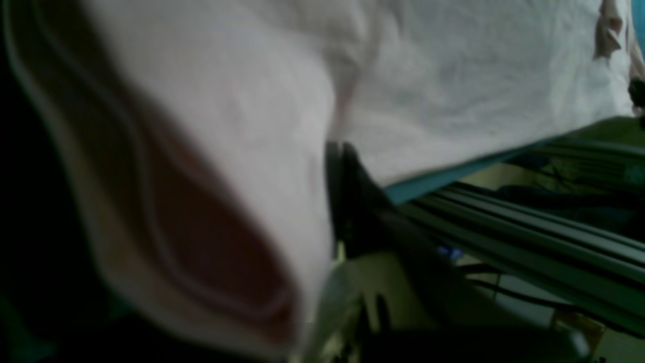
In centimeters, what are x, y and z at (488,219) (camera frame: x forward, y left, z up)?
(31.5, -18.6, -4.1)

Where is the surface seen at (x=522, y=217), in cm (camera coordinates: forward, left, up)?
(30.9, -22.2, -3.7)

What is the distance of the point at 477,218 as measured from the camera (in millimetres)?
323

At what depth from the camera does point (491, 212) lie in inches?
12.67

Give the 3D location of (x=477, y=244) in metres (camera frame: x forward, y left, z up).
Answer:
(0.324, -0.178, -0.071)

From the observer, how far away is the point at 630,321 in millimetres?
239

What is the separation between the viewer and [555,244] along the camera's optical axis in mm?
276

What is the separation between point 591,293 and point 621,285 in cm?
2.4

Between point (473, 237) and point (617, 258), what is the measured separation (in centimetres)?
12.1

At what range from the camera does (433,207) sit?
0.360 m

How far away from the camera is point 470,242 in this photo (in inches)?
12.94

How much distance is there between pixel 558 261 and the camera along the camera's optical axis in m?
0.271

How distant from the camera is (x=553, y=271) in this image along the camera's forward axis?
0.274m

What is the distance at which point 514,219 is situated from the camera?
30.7cm

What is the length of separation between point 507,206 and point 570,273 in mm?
90
